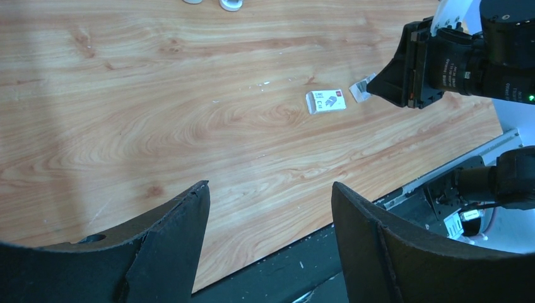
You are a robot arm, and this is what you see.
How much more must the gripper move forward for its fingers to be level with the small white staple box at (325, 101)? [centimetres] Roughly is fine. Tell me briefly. Approx. 22 cm.
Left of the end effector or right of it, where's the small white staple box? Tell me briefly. From what I can see, right.
